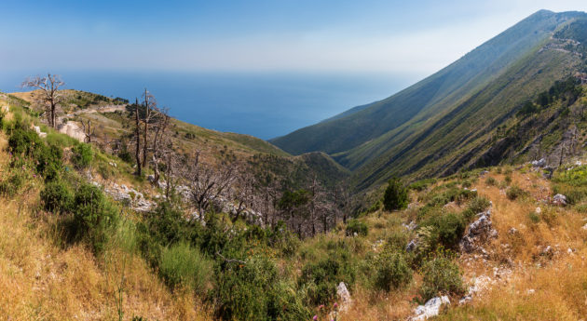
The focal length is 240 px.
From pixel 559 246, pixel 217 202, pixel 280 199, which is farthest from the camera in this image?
pixel 280 199

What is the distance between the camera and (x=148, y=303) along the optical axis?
4191 mm

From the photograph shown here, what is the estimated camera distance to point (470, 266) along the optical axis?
6863 mm

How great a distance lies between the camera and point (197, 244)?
6.60 metres

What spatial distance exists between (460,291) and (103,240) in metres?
7.67

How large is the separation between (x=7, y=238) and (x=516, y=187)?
55.3ft

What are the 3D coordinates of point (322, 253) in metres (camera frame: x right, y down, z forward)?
(1.15, 3.66, 9.61)

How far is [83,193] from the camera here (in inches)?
213

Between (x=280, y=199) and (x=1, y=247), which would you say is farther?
(x=280, y=199)

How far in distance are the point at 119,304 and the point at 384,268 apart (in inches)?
228

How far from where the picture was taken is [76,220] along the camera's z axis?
5113mm

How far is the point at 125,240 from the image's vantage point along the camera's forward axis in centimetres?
526

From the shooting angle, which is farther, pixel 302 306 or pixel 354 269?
pixel 354 269

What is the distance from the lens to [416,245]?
8844 mm

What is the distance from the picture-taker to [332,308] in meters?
5.43

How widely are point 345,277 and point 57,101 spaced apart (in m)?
32.4

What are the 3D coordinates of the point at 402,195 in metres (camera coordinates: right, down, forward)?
(11.97, 3.87, 26.75)

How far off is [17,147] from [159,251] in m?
6.03

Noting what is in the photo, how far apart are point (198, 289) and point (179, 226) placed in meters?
2.38

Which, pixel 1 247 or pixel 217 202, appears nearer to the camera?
pixel 1 247

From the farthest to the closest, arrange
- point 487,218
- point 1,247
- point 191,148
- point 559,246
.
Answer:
1. point 191,148
2. point 487,218
3. point 559,246
4. point 1,247

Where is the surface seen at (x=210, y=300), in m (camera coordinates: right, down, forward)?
(-1.64, 2.75, 4.82)

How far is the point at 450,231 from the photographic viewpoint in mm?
8586
